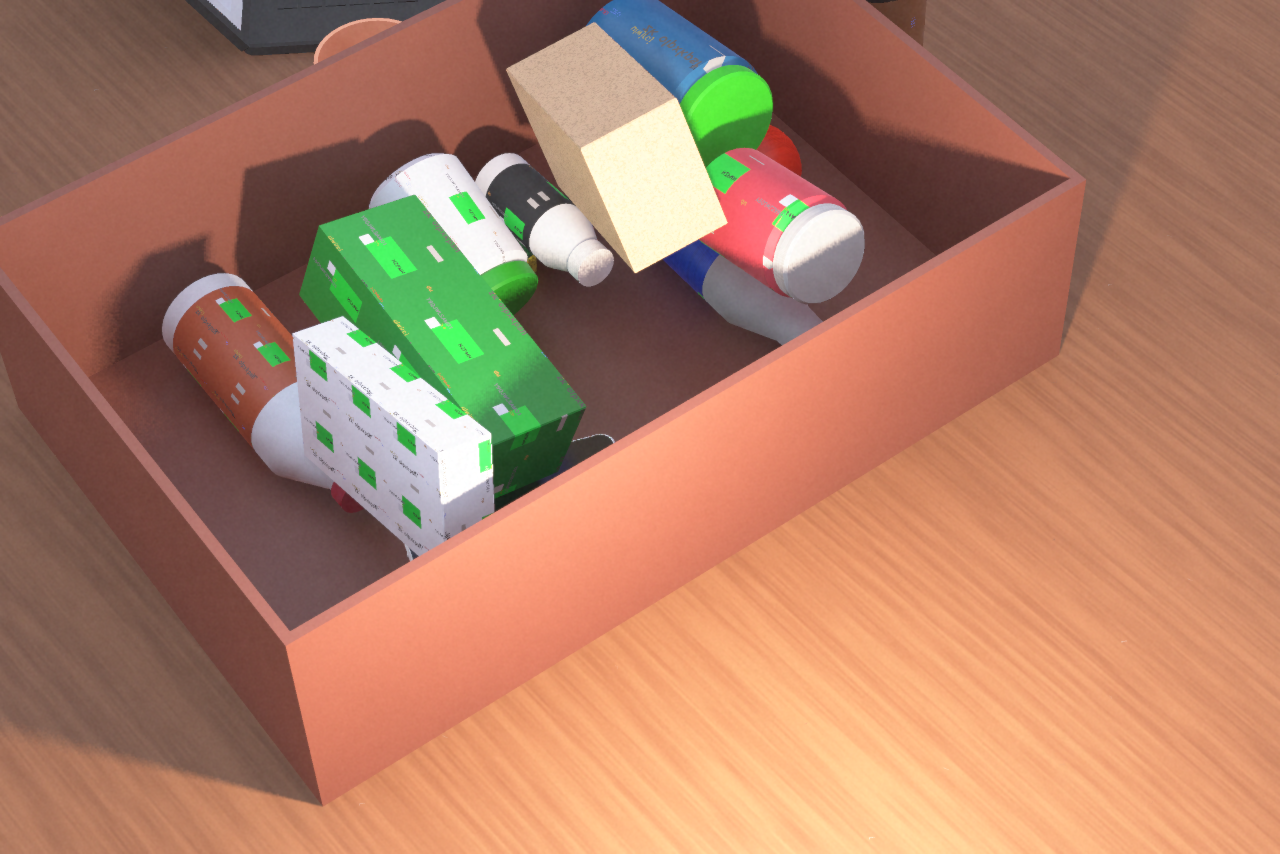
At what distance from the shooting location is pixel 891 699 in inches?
61.49

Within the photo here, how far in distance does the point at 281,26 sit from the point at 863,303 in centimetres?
63.7

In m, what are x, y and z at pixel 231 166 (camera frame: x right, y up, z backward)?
(-0.277, 0.177, -1.702)

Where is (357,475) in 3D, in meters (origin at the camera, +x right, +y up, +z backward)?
(-0.176, -0.030, -1.567)

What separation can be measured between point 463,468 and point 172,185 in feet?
1.136

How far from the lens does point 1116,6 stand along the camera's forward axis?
1973 millimetres

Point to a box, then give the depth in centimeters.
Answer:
(445, 331), 160.7 centimeters

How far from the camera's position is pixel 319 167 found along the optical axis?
69.11 inches

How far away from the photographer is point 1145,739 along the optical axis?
60.58 inches

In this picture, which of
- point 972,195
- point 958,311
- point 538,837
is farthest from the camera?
point 972,195

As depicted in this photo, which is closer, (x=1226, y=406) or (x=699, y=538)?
(x=699, y=538)

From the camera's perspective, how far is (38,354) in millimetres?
1580

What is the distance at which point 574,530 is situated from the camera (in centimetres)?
150.0

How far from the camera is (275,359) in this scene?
1660 mm

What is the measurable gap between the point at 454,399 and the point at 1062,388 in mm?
433

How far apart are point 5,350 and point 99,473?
0.130 metres

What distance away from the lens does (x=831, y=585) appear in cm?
161.9

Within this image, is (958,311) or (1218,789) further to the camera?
(958,311)
